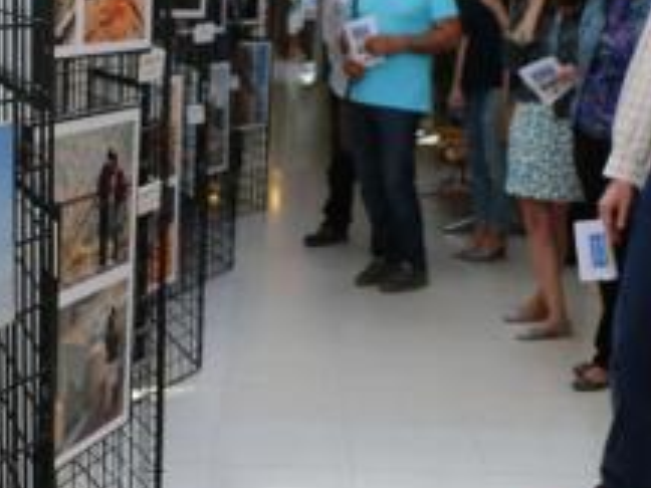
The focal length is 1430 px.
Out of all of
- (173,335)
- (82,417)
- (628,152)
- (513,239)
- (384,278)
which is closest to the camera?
(82,417)

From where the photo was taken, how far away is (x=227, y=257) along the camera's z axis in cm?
623

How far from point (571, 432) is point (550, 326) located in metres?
1.04

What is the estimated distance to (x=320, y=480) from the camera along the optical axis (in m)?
3.72

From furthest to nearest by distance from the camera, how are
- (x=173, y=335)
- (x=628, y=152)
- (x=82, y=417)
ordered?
(x=173, y=335), (x=628, y=152), (x=82, y=417)

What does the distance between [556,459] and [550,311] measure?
135 centimetres

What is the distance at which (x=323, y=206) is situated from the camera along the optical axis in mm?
7428

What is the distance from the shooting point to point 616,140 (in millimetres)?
3297

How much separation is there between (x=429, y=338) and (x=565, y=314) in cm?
52

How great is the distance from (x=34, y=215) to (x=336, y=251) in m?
4.61

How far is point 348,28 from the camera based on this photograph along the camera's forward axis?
581cm

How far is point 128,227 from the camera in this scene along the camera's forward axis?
2632 mm

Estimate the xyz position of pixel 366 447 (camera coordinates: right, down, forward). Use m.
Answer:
(0.11, 0.56, 3.99)

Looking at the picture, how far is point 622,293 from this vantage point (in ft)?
10.7

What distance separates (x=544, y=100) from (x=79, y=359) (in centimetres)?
285

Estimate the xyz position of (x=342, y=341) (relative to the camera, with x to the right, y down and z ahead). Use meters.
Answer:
(0.06, 0.34, 5.06)

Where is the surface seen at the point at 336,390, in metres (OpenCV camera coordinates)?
(0.03, 0.45, 4.49)

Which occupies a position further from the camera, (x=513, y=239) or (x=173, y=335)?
(x=513, y=239)

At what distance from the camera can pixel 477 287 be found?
5971 millimetres

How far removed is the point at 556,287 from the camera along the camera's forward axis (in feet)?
17.2

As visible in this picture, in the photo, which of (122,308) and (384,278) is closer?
(122,308)

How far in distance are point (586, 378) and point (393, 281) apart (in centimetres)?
140

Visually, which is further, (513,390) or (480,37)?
(480,37)
